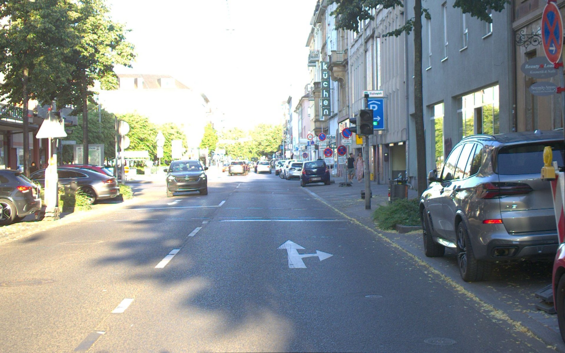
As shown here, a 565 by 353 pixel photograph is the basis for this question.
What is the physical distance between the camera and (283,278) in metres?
12.7

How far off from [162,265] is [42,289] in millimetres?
2531

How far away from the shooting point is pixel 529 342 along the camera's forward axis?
8582mm

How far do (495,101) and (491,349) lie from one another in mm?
22177

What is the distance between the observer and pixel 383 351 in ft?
26.3

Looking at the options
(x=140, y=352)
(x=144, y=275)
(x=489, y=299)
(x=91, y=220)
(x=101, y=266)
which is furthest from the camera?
(x=91, y=220)

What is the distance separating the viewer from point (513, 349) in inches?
324

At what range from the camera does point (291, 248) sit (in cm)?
1705

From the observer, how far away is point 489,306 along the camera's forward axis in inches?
418

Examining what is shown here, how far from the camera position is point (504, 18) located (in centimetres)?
2728

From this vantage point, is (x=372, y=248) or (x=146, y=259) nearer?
(x=146, y=259)

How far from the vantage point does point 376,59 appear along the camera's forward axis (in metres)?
62.4

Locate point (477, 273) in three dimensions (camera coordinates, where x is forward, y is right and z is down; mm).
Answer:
(11914, 2322, 1183)

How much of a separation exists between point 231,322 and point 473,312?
2.55 m

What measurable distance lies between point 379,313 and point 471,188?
276cm

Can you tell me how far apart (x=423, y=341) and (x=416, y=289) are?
3.30m

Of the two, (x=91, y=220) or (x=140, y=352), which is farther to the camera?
(x=91, y=220)

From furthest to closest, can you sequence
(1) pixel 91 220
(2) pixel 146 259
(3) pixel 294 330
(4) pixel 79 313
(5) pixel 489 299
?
(1) pixel 91 220 → (2) pixel 146 259 → (5) pixel 489 299 → (4) pixel 79 313 → (3) pixel 294 330

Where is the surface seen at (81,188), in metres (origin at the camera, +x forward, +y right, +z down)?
(32.60, -6.44, 0.51)

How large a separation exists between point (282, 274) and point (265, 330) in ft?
13.9

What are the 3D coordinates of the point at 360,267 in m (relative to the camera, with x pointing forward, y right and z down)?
(14.03, 1.11, 1.31)

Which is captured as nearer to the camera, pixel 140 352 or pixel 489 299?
pixel 140 352

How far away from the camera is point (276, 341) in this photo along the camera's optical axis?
839 centimetres
